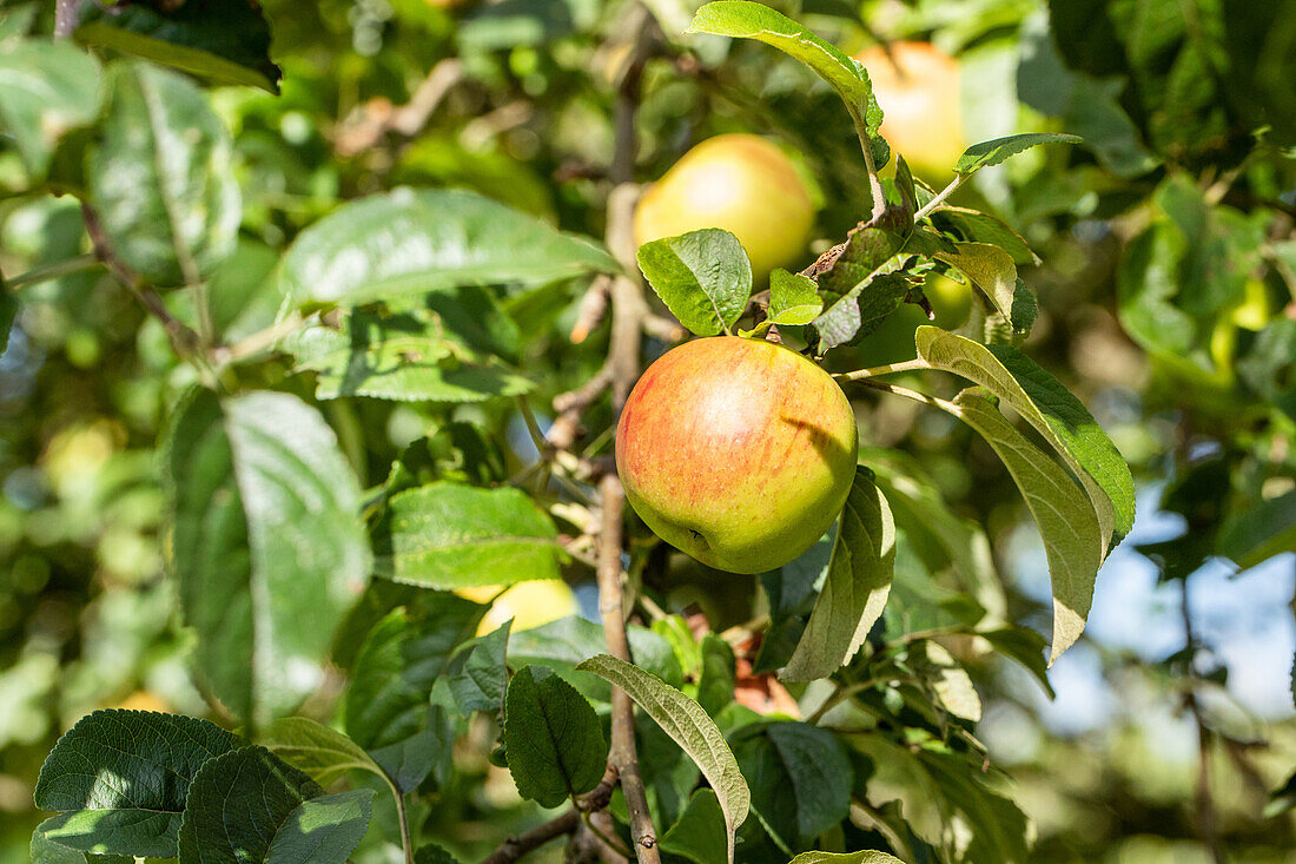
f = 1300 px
camera range to the blurred apple in background at (734, 200): 55.8 centimeters
the blurred apple in background at (734, 200) - width: 7.3 centimeters
distance camera to the ripe apple at (736, 450): 34.5 centimeters
the ripe apple at (736, 450) - width: 6.4 centimeters
